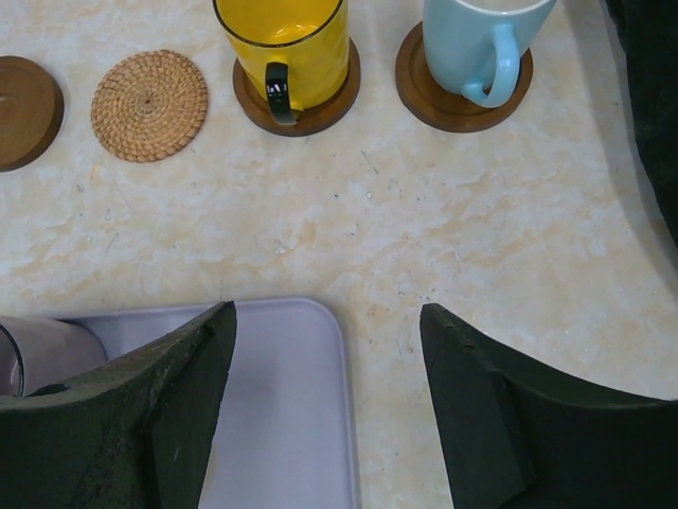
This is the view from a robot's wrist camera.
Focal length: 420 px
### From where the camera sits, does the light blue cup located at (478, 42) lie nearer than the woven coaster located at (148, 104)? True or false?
true

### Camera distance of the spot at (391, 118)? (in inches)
13.6 inches

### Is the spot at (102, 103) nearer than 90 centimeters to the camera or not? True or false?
true

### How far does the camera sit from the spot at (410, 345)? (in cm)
30.9 centimeters

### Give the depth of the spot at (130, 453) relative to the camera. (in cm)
7.3 centimeters

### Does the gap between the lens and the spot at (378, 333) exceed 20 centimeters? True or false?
true

